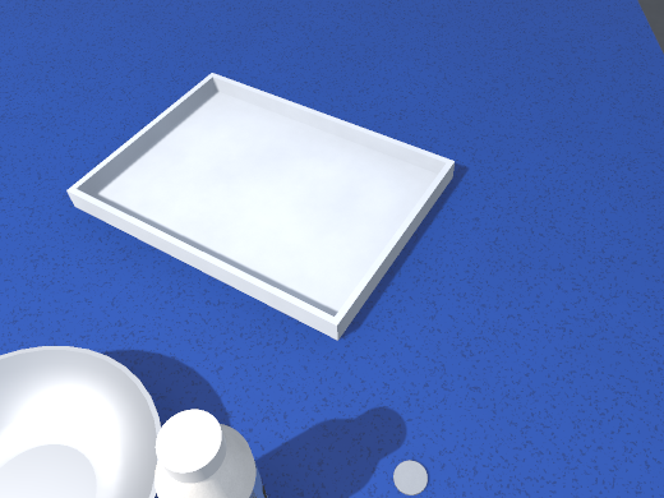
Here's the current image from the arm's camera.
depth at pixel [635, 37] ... 68.3 cm
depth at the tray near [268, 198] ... 54.6 cm
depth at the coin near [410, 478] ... 38.9 cm
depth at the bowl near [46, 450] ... 41.0 cm
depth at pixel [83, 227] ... 53.7 cm
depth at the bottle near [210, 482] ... 29.7 cm
